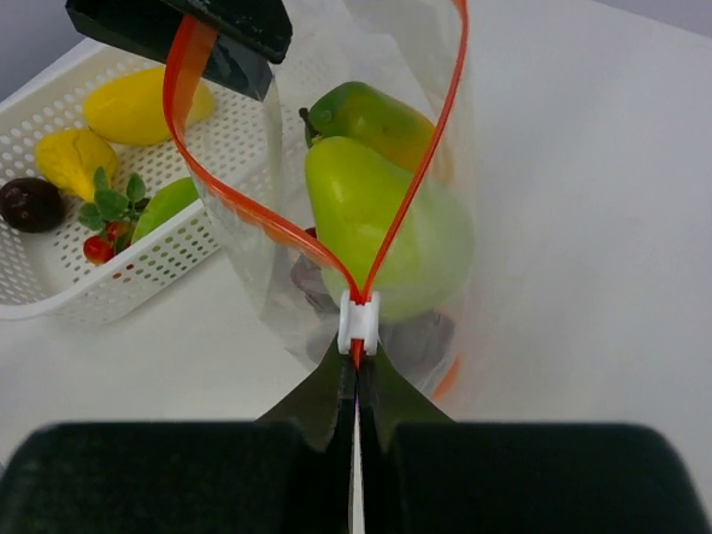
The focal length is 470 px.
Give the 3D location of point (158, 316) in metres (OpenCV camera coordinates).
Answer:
(-0.172, 0.043, 0.410)

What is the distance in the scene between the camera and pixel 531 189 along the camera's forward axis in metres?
0.410

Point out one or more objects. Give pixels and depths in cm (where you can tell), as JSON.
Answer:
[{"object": "green-orange fruit", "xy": [375, 118]}, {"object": "white slider", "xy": [359, 323], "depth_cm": 12.3}, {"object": "green pear", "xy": [381, 227]}]

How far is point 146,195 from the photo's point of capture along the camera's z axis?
0.470 meters

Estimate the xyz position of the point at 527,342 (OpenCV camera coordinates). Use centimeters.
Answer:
(12.8, 5.7, 34.9)

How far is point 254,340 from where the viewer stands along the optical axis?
1.263 ft

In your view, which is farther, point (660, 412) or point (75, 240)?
point (75, 240)

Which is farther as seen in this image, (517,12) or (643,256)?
(517,12)

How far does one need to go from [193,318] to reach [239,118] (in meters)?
0.214

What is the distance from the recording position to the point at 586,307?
354mm

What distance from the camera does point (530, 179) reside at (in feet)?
1.360

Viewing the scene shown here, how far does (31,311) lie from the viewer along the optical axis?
0.327 meters

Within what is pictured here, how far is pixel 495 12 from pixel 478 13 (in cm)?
1.8

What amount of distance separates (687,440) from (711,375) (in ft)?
0.166

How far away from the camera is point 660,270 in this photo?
0.358 m

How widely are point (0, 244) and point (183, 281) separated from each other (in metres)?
0.171

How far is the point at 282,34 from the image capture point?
0.532ft

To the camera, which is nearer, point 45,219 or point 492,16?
point 45,219
